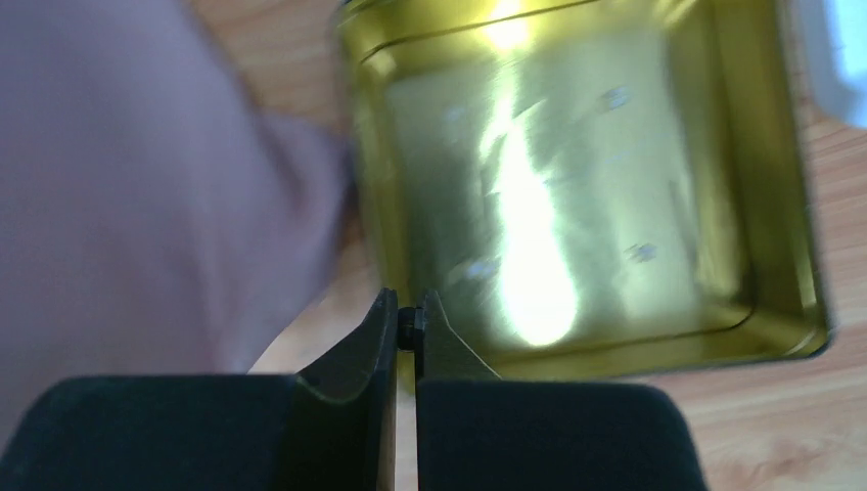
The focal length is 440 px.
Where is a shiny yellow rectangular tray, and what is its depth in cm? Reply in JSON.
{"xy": [582, 174], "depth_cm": 21.9}
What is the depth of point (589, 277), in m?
0.219
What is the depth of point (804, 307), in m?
0.171
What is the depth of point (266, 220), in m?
0.184
